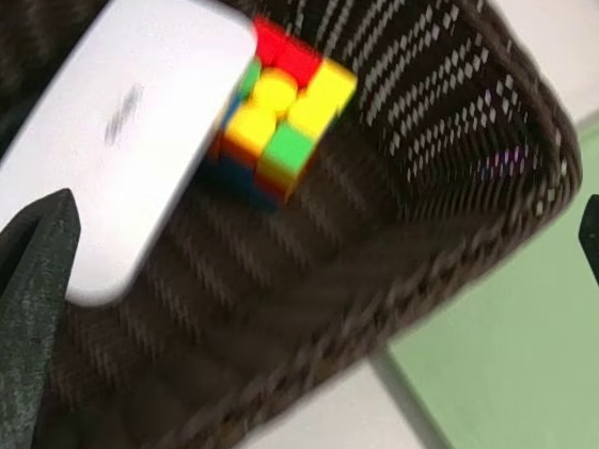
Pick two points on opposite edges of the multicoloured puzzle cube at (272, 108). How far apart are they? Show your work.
Physical size: about 7.4 cm
Edge pixels: (226, 183), (310, 48)
Size in pixels = sqrt((310 - 226)^2 + (183 - 48)^2) = 159 px
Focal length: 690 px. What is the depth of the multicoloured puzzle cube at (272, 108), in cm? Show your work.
Distance from the camera = focal length * physical size / size in pixels = 690 * 7.4 / 159 = 32.1 cm
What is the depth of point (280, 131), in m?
0.298
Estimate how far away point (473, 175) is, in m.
0.318
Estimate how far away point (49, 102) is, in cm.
26.9
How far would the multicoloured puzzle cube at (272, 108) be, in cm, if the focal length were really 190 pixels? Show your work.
Distance from the camera = focal length * physical size / size in pixels = 190 * 7.4 / 159 = 8.8 cm
